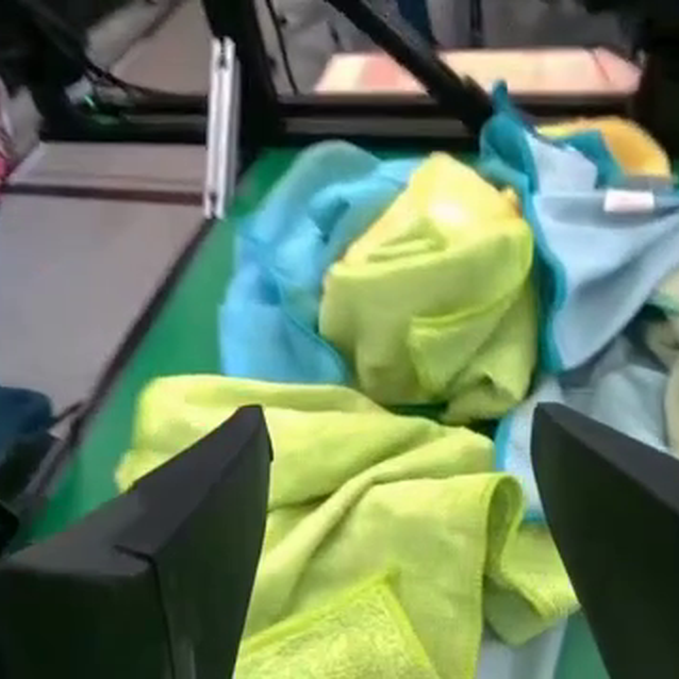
**To put the blue towel seen at (334, 191) at the yellow towel seen at (427, 302), which way in the frame must it move? Answer with up or down.**
Down

**Looking at the picture, are the fingertips to the right or to the left of the blue towel seen at (334, 191)?**
Right

**Left or right: which lateral move takes the gripper away from the yellow towel seen at (427, 302)?**
Left

